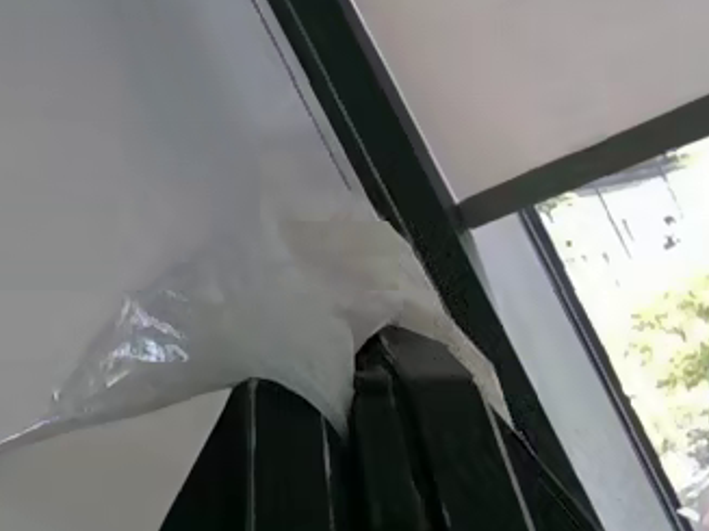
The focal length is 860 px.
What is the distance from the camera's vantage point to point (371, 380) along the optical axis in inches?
3.28

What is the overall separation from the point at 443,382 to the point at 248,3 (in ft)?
2.575

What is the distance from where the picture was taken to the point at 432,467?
0.233 ft

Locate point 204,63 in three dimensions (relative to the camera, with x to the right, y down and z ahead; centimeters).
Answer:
(-15.1, -20.4, 85.1)

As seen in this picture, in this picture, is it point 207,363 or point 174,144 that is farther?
point 174,144

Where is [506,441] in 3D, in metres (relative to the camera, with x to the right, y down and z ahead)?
(0.013, 0.015, 0.075)

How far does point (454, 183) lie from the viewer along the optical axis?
82.3cm

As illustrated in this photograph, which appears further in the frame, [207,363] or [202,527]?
[207,363]

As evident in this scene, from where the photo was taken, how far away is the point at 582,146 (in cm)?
76.4

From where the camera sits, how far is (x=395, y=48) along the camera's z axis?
0.803 m

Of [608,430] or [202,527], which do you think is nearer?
[202,527]

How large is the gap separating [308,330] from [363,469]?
0.88 inches

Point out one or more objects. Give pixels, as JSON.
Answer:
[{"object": "film", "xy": [282, 289]}]

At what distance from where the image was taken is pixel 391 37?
2.631ft

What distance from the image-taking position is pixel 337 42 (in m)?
0.804

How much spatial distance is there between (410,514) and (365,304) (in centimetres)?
3.1

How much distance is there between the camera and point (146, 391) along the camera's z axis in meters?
0.115
